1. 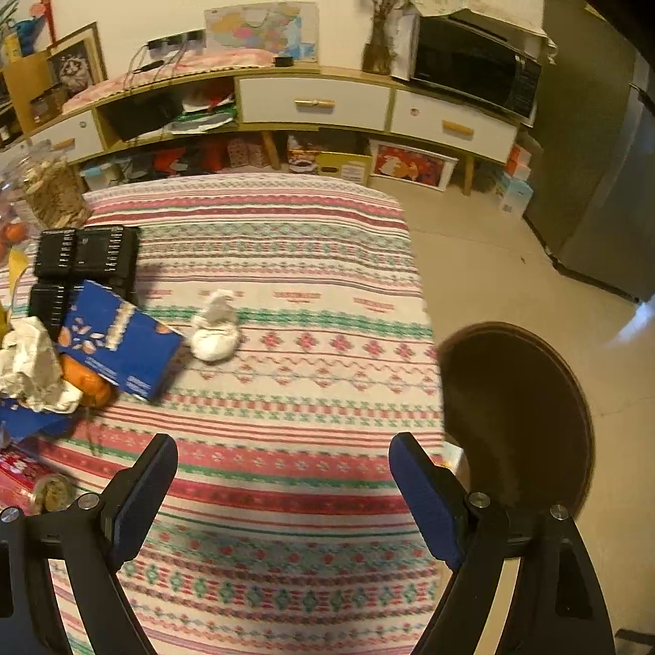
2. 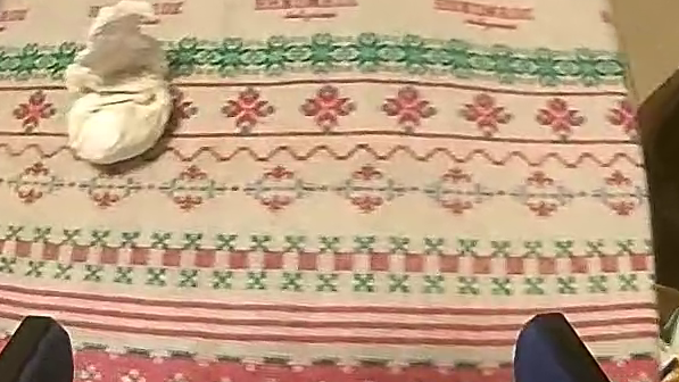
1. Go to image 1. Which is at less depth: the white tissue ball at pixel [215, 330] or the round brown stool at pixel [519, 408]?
The white tissue ball
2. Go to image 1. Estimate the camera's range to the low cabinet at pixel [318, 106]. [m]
0.737m
